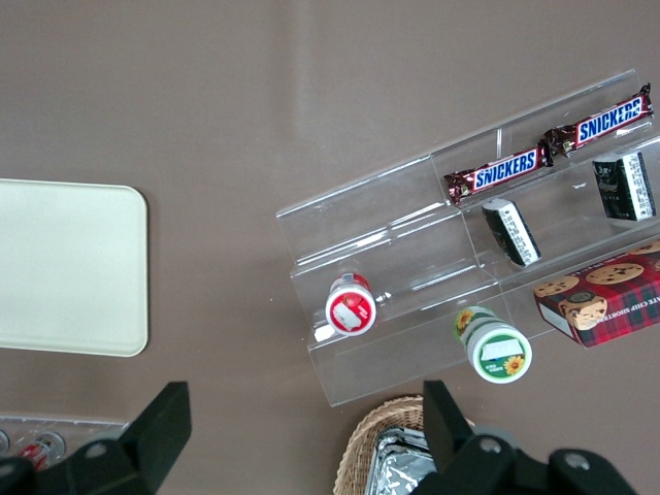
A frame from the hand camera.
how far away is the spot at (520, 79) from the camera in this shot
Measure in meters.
0.542
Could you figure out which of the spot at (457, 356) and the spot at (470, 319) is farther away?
spot at (457, 356)
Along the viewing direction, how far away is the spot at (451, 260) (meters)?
0.578
